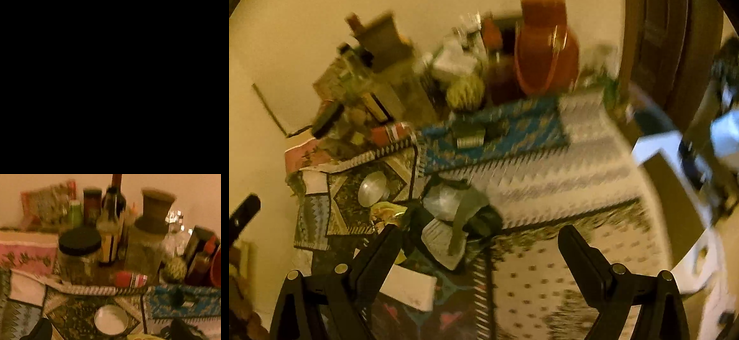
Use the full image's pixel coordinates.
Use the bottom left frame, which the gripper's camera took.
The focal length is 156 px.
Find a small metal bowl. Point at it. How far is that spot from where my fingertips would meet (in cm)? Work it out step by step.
Where the fingertips would meet: pixel (110, 317), depth ~ 13.1 cm
Small metal bowl: pixel (111, 323), depth ~ 31.8 cm
Forward = object depth - fingertip depth = 31.8 - 13.1 = 18.7 cm
Right of the fingertips ~ 0.1 cm
Down from the fingertips ~ 6.3 cm
Distance = sqrt(forward**2 + right**2 + down**2) = sqrt(18.7**2 + 0.1**2 + 6.3**2) = 19.7 cm
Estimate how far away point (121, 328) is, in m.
0.314
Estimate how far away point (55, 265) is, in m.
0.384
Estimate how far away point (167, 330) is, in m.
0.333
